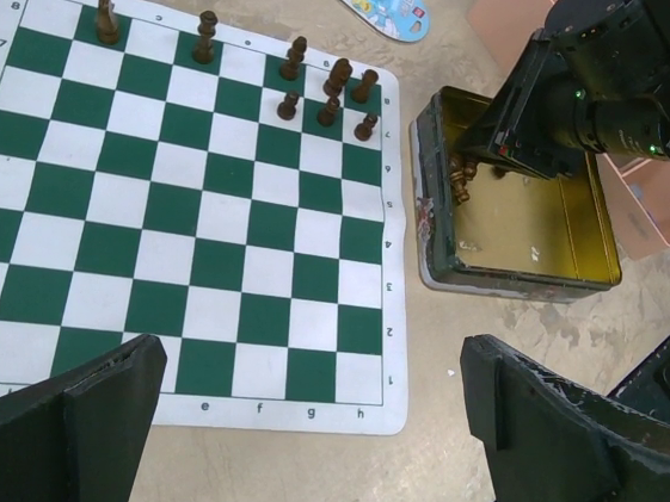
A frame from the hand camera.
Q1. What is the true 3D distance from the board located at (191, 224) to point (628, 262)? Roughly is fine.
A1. ~44 centimeters

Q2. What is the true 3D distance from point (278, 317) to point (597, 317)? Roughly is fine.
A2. ~31 centimeters

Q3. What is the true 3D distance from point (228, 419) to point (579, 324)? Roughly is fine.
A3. ~33 centimeters

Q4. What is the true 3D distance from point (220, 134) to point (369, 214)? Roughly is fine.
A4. ~14 centimeters

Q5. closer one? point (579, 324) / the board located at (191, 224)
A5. The board located at (191, 224).

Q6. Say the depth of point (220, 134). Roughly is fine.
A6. Looks like 41 centimeters.

